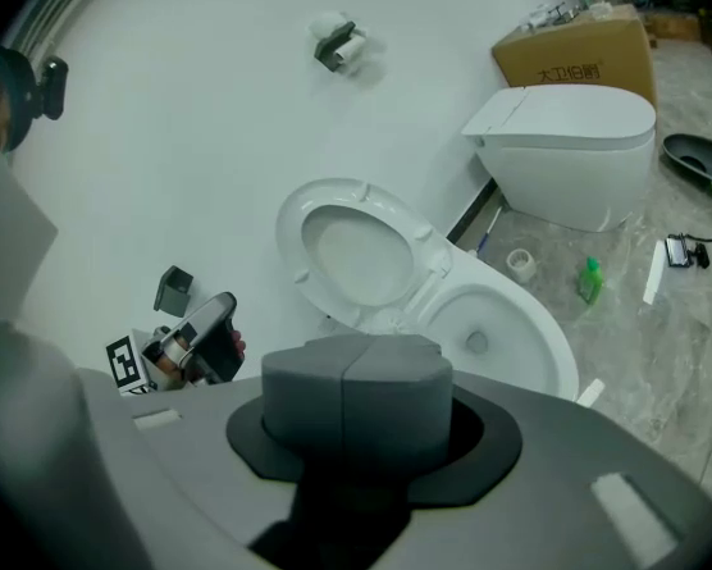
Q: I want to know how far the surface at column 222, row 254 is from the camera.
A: About 69.8 cm from the camera.
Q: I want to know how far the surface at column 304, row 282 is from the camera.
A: About 49.2 cm from the camera.
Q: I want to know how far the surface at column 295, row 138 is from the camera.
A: About 57.8 cm from the camera.
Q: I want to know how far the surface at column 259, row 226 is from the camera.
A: About 69.4 cm from the camera.
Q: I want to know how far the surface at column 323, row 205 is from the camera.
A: About 43.4 cm from the camera.
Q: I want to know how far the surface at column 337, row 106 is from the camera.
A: About 55.2 cm from the camera.
